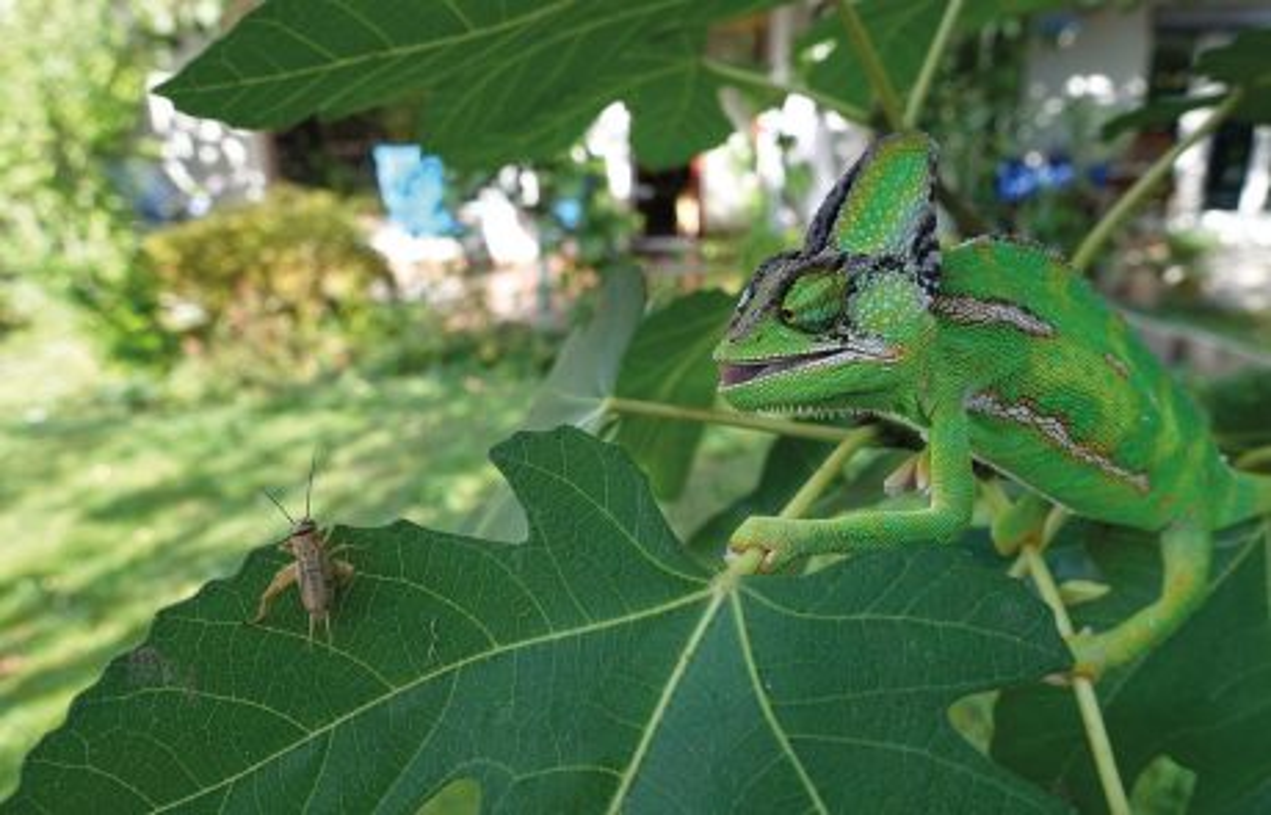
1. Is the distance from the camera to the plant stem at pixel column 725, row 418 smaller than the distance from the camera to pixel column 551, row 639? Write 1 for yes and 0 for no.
0
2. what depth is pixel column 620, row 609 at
40.2cm.
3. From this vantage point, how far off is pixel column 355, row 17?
43.1cm.
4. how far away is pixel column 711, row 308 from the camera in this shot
56.7cm.
